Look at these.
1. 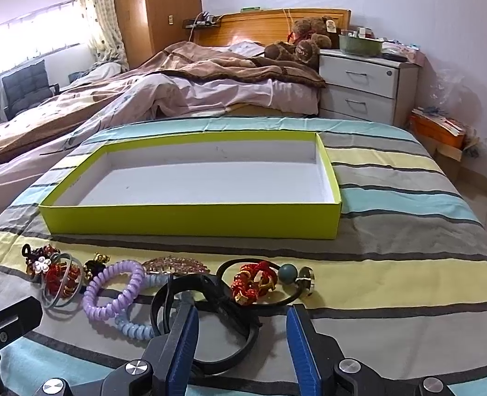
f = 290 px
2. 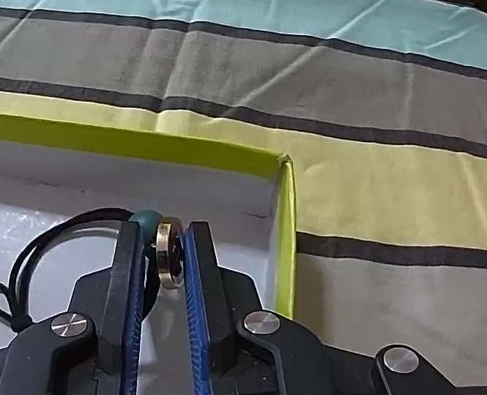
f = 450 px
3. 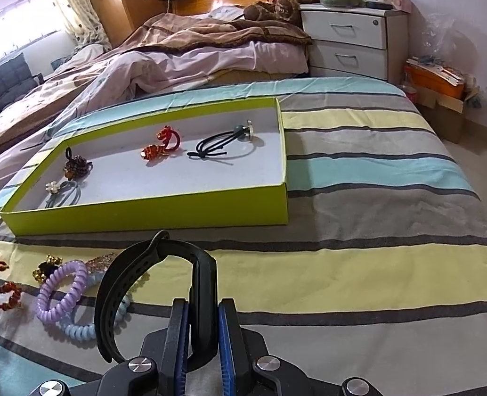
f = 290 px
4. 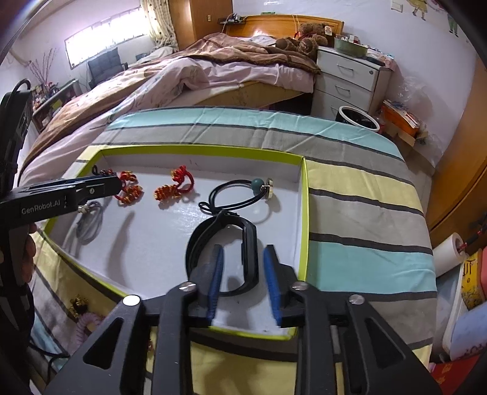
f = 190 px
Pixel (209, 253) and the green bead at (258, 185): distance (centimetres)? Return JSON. {"answer_cm": 7.5}
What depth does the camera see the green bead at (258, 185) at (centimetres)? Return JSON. {"answer_cm": 17.4}
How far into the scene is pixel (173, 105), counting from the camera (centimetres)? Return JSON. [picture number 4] {"answer_cm": 63.4}
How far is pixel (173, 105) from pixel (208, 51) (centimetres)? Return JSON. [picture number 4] {"answer_cm": 122.3}
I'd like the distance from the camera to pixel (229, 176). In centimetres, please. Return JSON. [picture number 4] {"answer_cm": 19.5}
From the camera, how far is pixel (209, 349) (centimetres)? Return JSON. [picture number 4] {"answer_cm": 10.3}
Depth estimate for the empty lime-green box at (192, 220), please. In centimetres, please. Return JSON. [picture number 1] {"answer_cm": 21.7}
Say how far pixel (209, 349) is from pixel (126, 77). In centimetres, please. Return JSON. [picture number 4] {"answer_cm": 162.6}
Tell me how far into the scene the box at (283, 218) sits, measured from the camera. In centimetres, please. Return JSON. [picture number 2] {"answer_cm": 12.6}
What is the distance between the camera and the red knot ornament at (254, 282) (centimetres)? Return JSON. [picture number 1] {"answer_cm": 16.0}
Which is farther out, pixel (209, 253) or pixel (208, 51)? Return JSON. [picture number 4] {"answer": "pixel (208, 51)"}
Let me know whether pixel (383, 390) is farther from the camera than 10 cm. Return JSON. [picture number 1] {"answer": false}
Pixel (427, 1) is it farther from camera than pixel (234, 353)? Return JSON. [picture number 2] {"answer": true}
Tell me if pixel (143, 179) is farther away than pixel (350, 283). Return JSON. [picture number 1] {"answer": true}
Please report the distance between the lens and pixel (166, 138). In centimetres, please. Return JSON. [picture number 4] {"answer_cm": 25.7}
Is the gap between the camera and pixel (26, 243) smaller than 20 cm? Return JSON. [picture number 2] {"answer": true}
